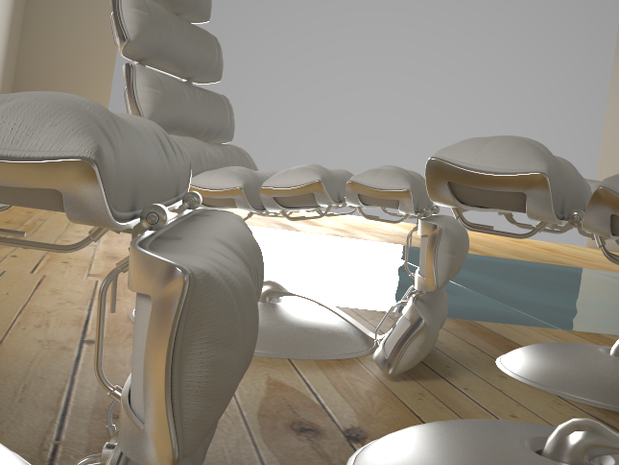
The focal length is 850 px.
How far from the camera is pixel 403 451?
107cm

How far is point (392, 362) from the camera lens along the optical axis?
157 cm

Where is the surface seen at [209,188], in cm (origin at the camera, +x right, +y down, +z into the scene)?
(-19, -8, 164)

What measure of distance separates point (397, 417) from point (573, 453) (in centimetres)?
38

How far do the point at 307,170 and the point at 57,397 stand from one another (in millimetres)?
624

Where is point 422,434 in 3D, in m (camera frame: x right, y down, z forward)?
(0.15, 0.26, 1.12)

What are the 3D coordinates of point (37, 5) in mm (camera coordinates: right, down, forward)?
(-2162, -1814, 6851)

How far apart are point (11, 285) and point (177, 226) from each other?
1372 millimetres

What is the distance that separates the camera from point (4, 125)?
1.70 ft

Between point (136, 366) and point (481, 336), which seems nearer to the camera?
point (136, 366)

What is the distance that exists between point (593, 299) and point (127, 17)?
97.9 inches

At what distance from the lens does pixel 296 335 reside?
5.63 ft

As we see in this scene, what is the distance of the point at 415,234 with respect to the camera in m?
6.09

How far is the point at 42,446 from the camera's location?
1044 mm

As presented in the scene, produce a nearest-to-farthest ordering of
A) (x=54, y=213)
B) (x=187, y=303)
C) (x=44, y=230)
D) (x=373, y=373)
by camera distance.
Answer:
(x=187, y=303), (x=373, y=373), (x=44, y=230), (x=54, y=213)

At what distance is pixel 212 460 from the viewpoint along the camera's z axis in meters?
1.07

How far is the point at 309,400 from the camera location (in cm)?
139

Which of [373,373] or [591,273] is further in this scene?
[591,273]

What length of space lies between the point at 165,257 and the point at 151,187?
0.69 ft

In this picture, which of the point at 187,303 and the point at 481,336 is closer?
the point at 187,303

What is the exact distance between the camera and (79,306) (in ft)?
6.17

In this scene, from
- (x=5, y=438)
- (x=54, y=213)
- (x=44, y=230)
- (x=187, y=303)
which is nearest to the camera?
(x=187, y=303)

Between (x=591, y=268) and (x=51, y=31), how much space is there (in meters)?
4.56
